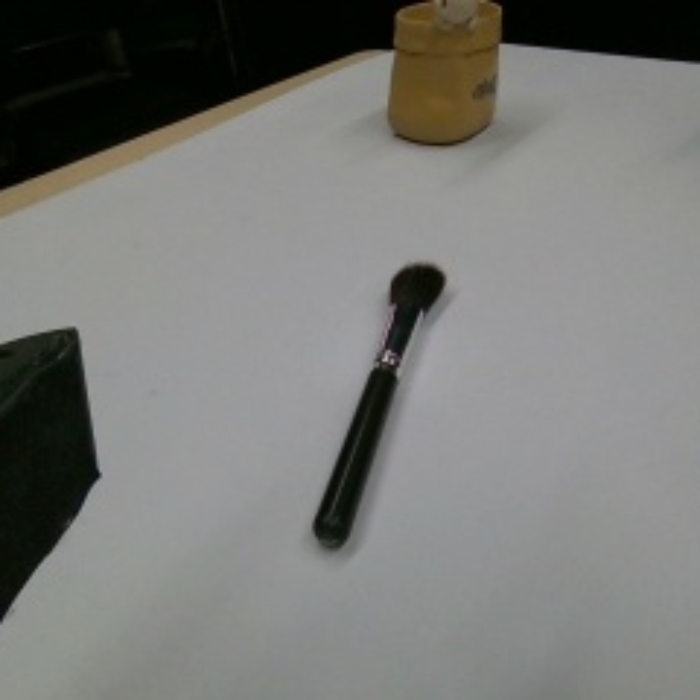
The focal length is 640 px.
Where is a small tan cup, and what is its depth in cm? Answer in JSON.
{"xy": [444, 77], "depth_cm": 41.8}
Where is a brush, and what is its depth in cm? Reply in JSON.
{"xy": [418, 284], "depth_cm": 28.4}
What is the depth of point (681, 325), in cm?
27.1
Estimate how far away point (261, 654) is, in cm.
17.0
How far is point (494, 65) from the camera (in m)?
0.435
